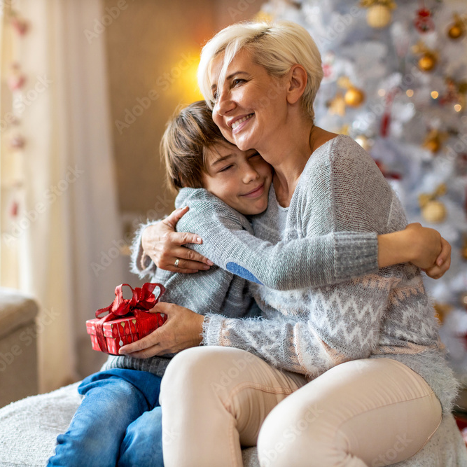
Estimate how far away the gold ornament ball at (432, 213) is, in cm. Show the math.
Edge pixels: (421, 211), (446, 211)
True size ≈ 11.3 cm
Size in the image = 446 − 421 = 25 px
Focal length ≈ 560 px
Distance from the camera = focal length × true size / size in the image = 560 × 11.3 / 25 = 253.1 cm
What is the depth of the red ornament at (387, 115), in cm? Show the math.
Edge pixels: (393, 88), (382, 137)
True size ≈ 22.6 cm
Size in the image = √((393 − 382)² + (137 − 88)²) = 50 px
Distance from the camera = focal length × true size / size in the image = 560 × 22.6 / 50 = 253.1 cm
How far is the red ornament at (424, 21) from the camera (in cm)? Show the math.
Edge pixels: (424, 6), (424, 32)
True size ≈ 11.7 cm
Size in the image = 32 − 6 = 26 px
Distance from the camera = focal length × true size / size in the image = 560 × 11.7 / 26 = 252.0 cm
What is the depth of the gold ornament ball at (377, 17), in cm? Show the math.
Edge pixels: (366, 16), (391, 16)
True size ≈ 11.4 cm
Size in the image = 391 − 366 = 25 px
Distance from the camera = focal length × true size / size in the image = 560 × 11.4 / 25 = 255.4 cm
